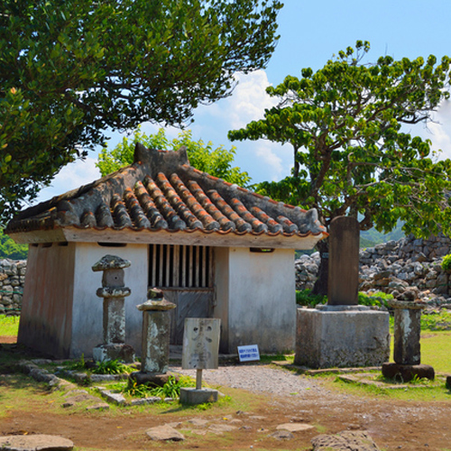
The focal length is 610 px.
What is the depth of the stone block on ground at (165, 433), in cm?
573.8
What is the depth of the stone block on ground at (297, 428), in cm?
619.9
